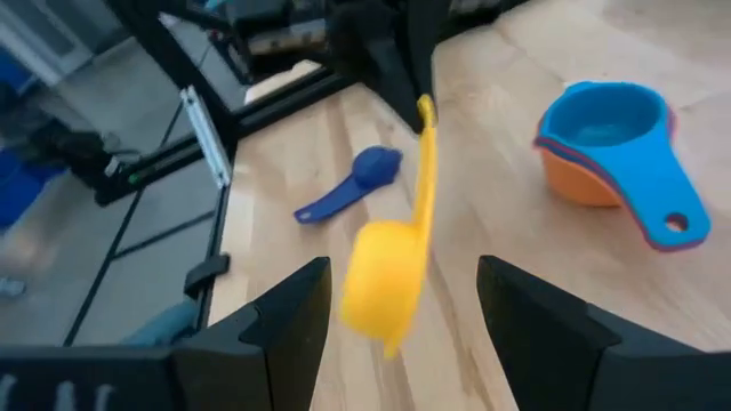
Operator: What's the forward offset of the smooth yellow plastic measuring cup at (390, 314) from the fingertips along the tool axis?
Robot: Roughly 4 centimetres.
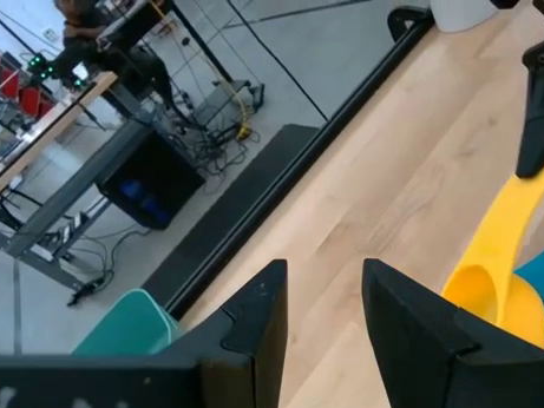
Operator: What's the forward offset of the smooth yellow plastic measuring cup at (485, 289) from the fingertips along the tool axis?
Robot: Roughly 7 centimetres.
